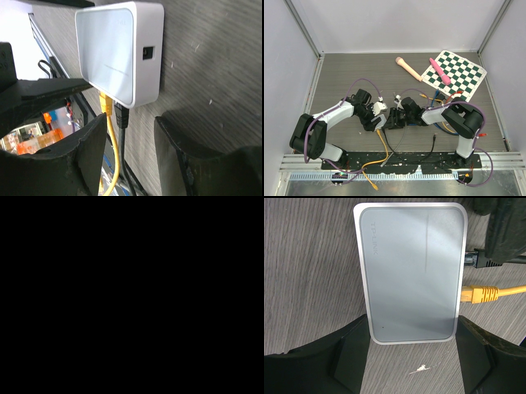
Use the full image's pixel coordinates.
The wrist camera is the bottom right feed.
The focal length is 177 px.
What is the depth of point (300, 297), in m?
0.140
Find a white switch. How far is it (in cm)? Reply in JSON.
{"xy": [411, 271], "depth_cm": 12.0}
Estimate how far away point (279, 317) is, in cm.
14.4
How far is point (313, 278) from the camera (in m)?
0.136
